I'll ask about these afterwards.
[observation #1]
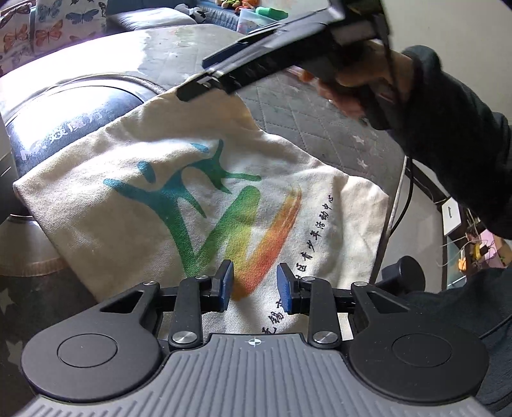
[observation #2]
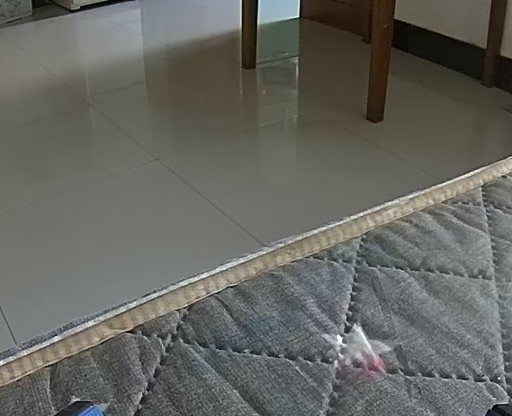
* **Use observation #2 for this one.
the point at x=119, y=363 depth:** 8.5 inches
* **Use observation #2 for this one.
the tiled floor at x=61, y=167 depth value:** 67.9 inches
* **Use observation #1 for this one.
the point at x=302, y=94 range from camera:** 15.5 inches
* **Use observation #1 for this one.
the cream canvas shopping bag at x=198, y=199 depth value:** 7.7 inches
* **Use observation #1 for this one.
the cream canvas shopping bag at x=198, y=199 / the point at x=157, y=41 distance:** 17.4 inches
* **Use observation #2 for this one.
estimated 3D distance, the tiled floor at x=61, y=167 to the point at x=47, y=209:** 9.0 inches
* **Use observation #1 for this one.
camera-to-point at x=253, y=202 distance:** 8.5 inches
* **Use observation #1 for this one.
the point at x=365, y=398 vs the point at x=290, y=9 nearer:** The point at x=365, y=398
